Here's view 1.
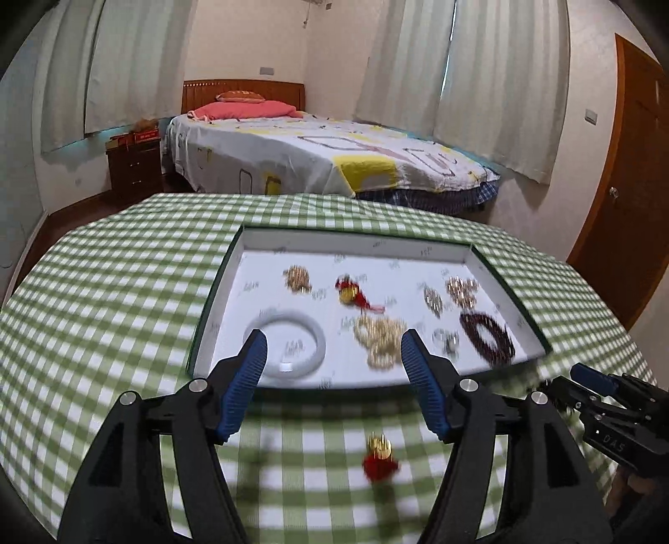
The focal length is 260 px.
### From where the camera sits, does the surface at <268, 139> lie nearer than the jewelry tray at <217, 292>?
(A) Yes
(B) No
(B)

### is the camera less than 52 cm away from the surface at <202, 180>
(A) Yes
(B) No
(B)

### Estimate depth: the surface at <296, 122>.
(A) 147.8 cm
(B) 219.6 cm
(A)

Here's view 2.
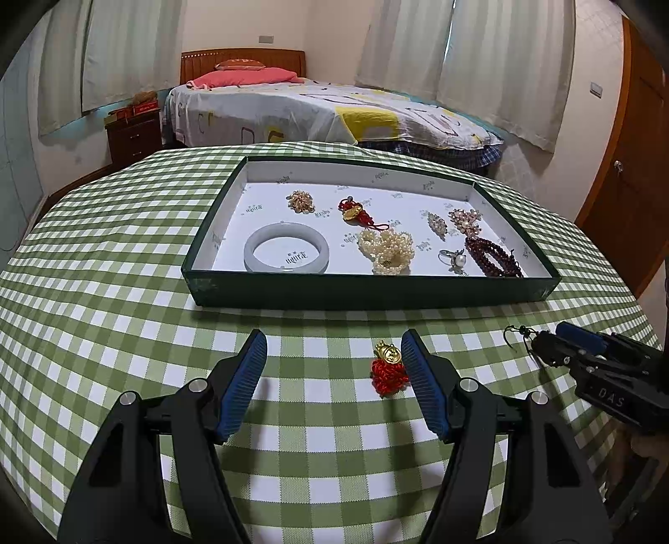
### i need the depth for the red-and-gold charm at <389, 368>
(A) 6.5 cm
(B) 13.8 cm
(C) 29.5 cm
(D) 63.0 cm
(B)

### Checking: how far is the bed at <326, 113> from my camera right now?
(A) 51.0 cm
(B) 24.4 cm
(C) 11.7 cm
(A)

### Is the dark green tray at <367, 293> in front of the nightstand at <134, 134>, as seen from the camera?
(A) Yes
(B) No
(A)

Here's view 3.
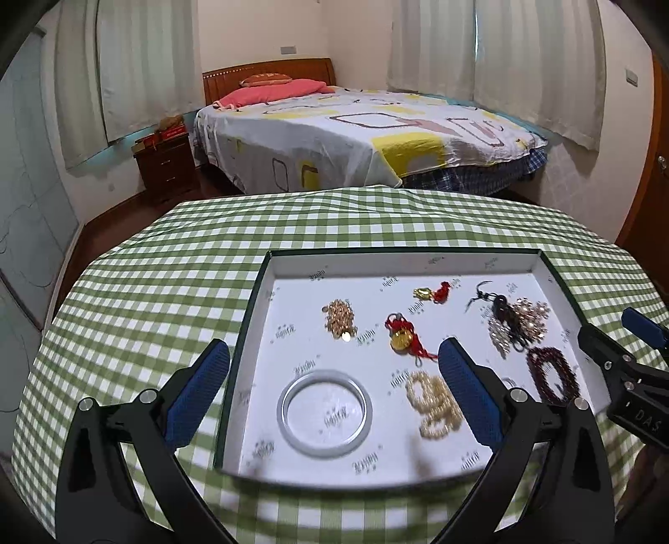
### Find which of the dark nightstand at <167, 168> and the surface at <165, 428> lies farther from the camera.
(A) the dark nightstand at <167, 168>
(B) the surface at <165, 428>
(A)

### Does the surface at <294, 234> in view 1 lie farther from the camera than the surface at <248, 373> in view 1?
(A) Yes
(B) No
(A)

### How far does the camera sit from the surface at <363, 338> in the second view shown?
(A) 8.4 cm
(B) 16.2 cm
(B)

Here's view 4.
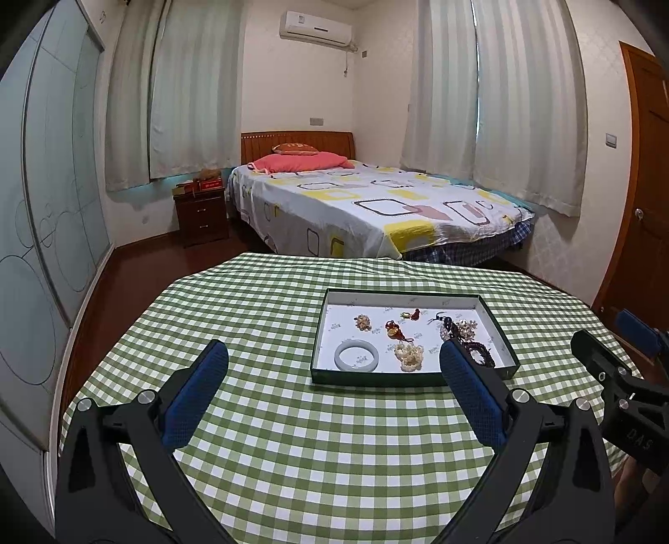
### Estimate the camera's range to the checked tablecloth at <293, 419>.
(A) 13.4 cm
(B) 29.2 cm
(B)

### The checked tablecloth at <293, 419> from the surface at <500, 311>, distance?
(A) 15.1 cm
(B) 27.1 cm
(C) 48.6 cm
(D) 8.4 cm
(C)

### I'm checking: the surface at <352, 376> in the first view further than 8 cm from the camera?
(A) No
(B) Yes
(B)

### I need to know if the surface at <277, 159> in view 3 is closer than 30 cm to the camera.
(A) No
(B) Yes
(A)

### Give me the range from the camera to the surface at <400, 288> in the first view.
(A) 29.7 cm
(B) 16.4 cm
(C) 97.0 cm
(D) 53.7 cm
(A)

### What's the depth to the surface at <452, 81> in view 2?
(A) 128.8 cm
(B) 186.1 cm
(A)

